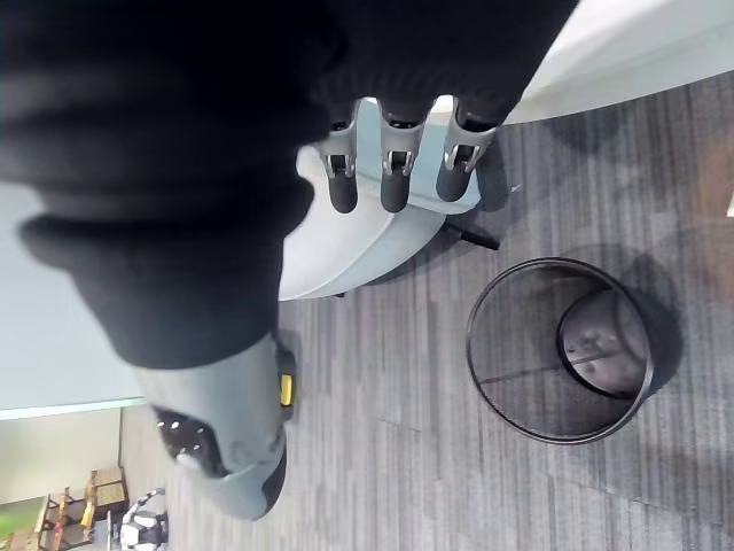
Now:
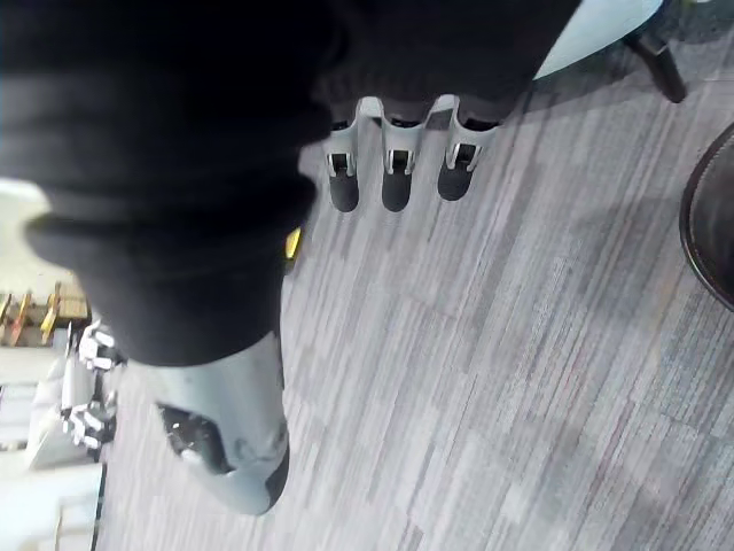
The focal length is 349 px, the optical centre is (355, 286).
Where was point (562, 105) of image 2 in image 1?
[434, 260]
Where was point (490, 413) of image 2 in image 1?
[467, 514]
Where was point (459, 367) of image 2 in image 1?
[434, 476]
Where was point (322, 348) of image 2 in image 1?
[332, 483]
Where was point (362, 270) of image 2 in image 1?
[345, 402]
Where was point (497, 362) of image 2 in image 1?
[457, 464]
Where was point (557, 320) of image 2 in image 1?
[483, 419]
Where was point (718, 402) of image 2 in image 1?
[600, 464]
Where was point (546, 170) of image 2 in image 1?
[439, 304]
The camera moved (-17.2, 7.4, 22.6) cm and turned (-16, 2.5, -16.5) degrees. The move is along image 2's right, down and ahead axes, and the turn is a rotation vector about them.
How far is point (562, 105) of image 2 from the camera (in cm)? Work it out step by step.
In image 1: (434, 260)
Lens distortion: small
With the camera's turn undone = (434, 260) rotated by (16, -2.5, 16.5) degrees = (441, 183)
Shift in x = 441 − 562 = -121 px
Pixels from centre = 441 − 355 = 86 px
Depth = (focal length × move right − pixels from centre × move ahead) ÷ shift = (349 × (-17.2) − 86 × 22.6) ÷ (-121) = (-6002.8 − 1943.6) ÷ (-121) = -7946.4 ÷ (-121) = 65.7 cm
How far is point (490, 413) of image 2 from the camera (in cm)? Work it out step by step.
In image 1: (467, 514)
Lens distortion: small
With the camera's turn undone = (467, 514) rotated by (16, -2.5, 16.5) degrees = (390, 410)
Shift in x = 390 − 490 = -100 px
Pixels from centre = 390 − 355 = 35 px
Depth = (focal length × move right − pixels from centre × move ahead) ÷ shift = (349 × (-17.2) − 35 × 22.6) ÷ (-100) = (-6002.8 − 791) ÷ (-100) = -6793.8 ÷ (-100) = 67.9 cm
